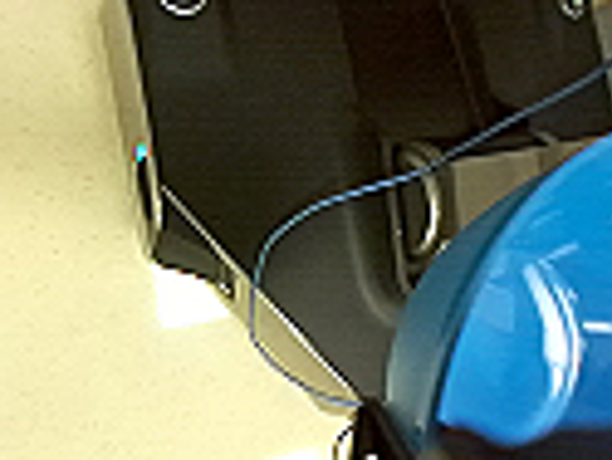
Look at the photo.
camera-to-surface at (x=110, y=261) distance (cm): 70.2
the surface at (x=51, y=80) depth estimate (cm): 67.9
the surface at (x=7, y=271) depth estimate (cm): 66.3
